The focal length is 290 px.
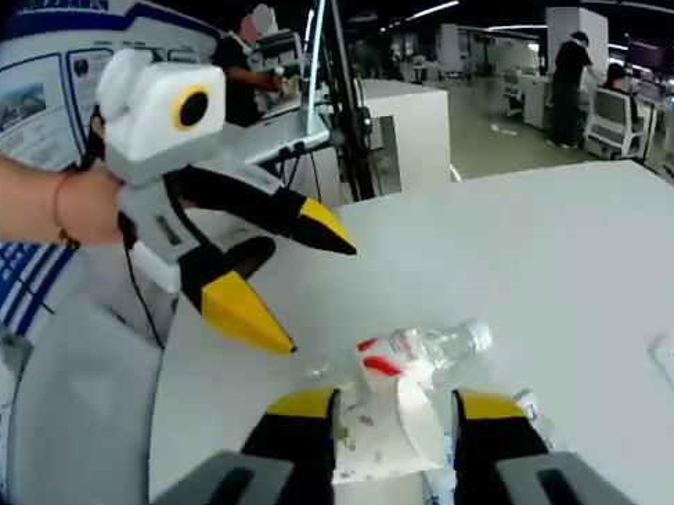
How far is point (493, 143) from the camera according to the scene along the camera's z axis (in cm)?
266.4

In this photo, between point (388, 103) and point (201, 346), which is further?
point (388, 103)

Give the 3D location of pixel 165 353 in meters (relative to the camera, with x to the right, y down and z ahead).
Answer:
(-0.245, 0.133, 0.335)

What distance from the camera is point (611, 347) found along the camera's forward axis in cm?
18.6

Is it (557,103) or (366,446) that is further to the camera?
(557,103)

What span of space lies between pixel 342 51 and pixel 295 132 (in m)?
0.195

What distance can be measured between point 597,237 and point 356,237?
0.388m

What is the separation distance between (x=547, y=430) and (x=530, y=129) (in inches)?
160.54

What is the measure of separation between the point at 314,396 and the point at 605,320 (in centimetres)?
32.6

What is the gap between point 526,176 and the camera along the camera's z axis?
19.61 inches

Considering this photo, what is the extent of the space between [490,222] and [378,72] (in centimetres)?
539.5

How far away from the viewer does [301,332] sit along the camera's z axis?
319 mm

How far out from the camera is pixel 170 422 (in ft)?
0.820

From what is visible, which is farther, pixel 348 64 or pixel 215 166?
pixel 348 64

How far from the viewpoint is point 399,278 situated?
0.350 meters

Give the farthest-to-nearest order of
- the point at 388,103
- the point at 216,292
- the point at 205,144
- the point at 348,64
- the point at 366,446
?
the point at 388,103
the point at 348,64
the point at 205,144
the point at 366,446
the point at 216,292

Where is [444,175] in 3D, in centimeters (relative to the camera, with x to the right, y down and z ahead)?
(75.5, -56.5, 192.2)

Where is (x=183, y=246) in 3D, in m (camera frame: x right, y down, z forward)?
(-0.079, -0.003, 0.134)

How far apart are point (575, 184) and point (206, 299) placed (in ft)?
2.152

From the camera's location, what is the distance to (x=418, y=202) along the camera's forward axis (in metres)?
0.486

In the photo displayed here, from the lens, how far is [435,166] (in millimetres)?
1882

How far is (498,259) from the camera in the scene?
1.095 ft

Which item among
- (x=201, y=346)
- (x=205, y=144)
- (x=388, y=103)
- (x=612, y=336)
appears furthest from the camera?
(x=388, y=103)
